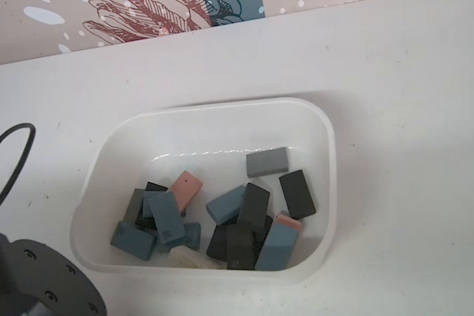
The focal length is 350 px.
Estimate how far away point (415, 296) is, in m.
0.29
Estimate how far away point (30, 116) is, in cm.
55.0
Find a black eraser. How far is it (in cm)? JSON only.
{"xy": [291, 182], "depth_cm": 36.2}
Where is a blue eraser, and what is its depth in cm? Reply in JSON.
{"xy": [131, 240], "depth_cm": 36.8}
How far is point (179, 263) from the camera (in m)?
0.33
